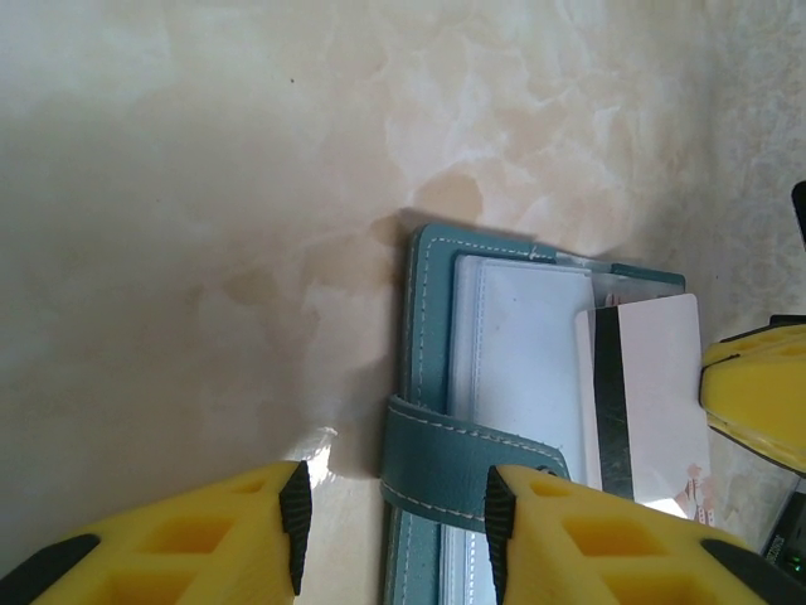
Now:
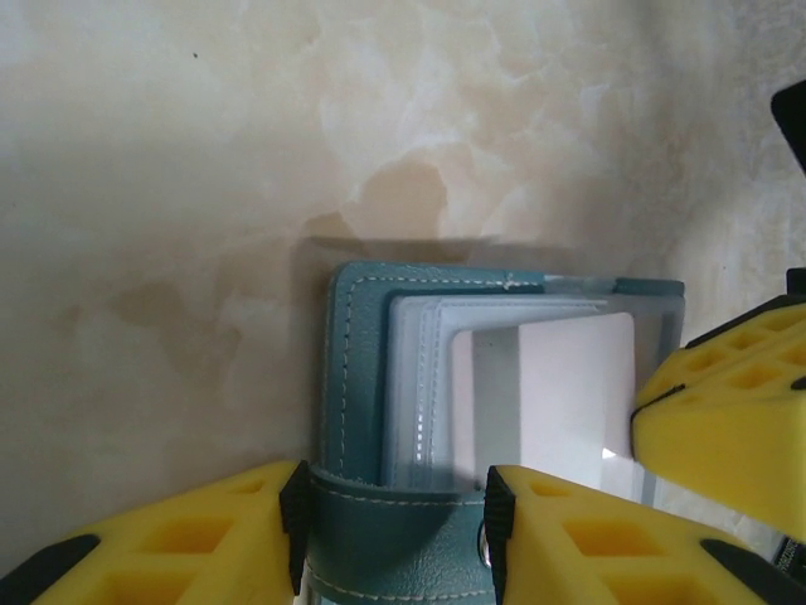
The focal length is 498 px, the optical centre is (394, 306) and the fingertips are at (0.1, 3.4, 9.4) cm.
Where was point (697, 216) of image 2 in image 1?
[693, 228]
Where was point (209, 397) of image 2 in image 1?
[293, 369]
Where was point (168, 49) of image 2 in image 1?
[272, 75]
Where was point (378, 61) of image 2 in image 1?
[431, 86]
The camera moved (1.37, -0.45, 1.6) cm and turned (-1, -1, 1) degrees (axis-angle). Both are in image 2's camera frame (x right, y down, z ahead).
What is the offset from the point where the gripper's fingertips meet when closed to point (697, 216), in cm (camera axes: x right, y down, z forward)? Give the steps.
Same point in image 1: (693, 228)
Lens distortion: small
Without the rotation = (693, 228) rotated by (1, 1, -1) degrees = (704, 213)
Disparity in x = 704 − 697 = 7 px, too small to triangulate
Depth by eye ≈ 22.4 cm
Right of the camera ≈ 13.8 cm
Down from the camera ≈ -4.1 cm
From the fingertips = (right, down, depth) − fingertips = (13.8, -4.1, 22.4) − (0.1, 3.4, 9.4) = (13.7, -7.5, 13.0) cm
Would the fingertips close on that exact spot? no
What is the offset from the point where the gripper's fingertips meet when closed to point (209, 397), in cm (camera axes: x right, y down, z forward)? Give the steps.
Same point in image 1: (293, 369)
Lens distortion: small
Without the rotation = (293, 369) rotated by (1, 1, -1) degrees = (303, 362)
Disparity in x = 303 − 209 = 94 px
Pixels from centre = 303 − 394 = -91 px
Depth = (focal length × move right − pixels from centre × move ahead) / disparity = (498 × 1.37 − (-91) × 1.6) / 94 = (682.26 − (-145.6)) / 94 = 827.86 / 94 = 8.8 cm
Right of the camera = (x − centre x) × depth / focal length = (209 − 394) × 8.8 / 498 = -3.3 cm
Down from the camera = (y − centre y) × depth / focal length = (397 − 306) × 8.8 / 498 = 1.6 cm
From the fingertips = (right, down, depth) − fingertips = (-3.3, 1.6, 8.8) − (0.1, 3.4, 9.4) = (-3.4, -1.8, -0.6) cm
Would the fingertips close on that exact spot? no
